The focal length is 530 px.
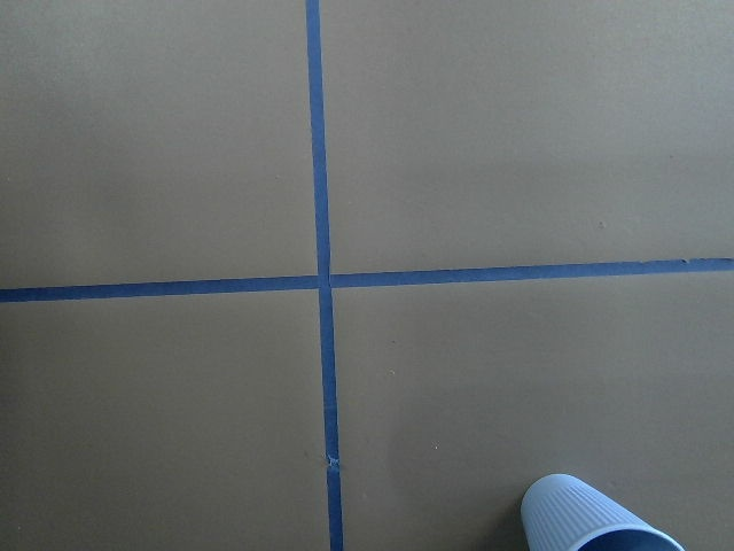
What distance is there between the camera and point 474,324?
0.391 meters

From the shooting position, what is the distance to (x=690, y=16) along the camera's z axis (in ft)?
1.274

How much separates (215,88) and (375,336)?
0.216 m

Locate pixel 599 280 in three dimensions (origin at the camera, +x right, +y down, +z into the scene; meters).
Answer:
(0.169, 0.001, 0.390)

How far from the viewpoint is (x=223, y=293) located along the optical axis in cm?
39.1

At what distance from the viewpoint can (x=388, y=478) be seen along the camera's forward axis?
39.2cm

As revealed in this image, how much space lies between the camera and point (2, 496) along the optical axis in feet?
1.287

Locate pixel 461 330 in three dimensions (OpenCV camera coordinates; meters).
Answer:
(0.069, 0.038, 0.391)

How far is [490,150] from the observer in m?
0.390

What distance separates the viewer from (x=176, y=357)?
0.392 metres

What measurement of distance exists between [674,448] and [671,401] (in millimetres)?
35

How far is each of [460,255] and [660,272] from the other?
0.147 meters

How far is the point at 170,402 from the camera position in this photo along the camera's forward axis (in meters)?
0.392

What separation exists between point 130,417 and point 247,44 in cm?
28.6

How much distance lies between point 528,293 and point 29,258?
1.204ft

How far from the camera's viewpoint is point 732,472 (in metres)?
0.391

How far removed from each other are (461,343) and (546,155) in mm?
151

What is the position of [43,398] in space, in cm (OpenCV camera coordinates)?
(-23.9, 8.9, 39.2)
